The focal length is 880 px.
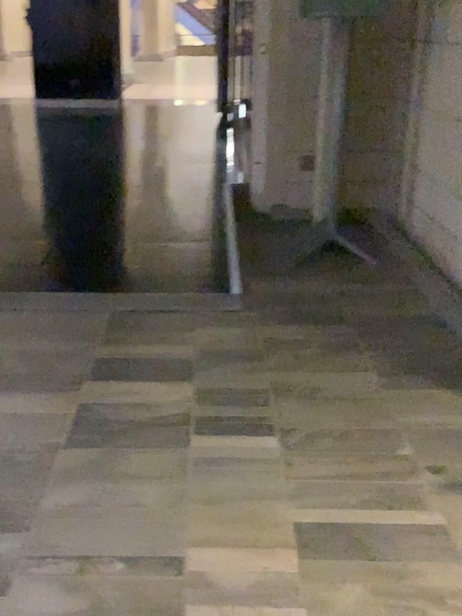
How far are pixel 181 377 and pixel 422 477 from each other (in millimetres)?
1156

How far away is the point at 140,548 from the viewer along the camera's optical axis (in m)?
2.43

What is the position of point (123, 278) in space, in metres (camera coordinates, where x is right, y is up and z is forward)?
(-0.60, 0.17, 4.95)

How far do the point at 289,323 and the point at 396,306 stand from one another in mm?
622

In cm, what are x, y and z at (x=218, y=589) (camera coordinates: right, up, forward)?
(-3, -73, 225)

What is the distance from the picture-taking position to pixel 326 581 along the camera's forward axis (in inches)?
90.1

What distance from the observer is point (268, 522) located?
2.57 meters

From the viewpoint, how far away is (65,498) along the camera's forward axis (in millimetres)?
2669

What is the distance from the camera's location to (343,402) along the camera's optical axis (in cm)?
340

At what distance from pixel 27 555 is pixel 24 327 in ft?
6.52

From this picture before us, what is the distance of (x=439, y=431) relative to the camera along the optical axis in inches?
125

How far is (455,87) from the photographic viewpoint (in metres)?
4.91

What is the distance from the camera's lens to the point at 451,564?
238 centimetres

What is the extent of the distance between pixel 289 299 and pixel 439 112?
1.42 m

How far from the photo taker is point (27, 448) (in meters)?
2.98

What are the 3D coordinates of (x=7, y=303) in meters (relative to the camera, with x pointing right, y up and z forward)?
(-1.18, 0.03, 4.62)
